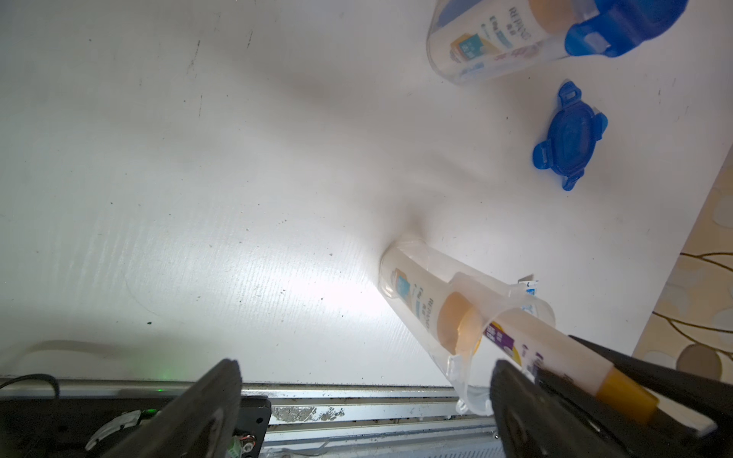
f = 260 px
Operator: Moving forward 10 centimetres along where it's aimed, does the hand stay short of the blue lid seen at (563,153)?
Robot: Yes
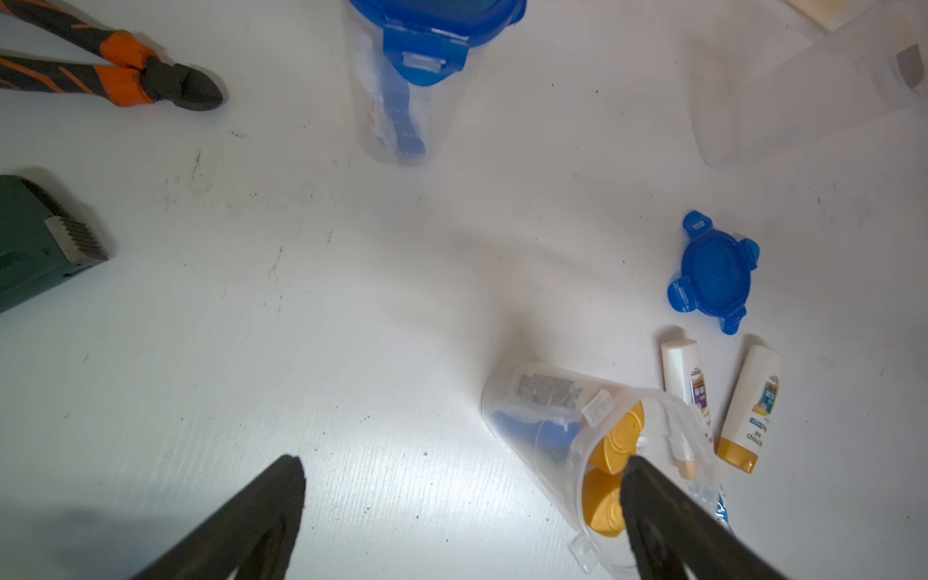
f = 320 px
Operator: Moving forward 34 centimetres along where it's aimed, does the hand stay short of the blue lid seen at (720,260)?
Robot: No
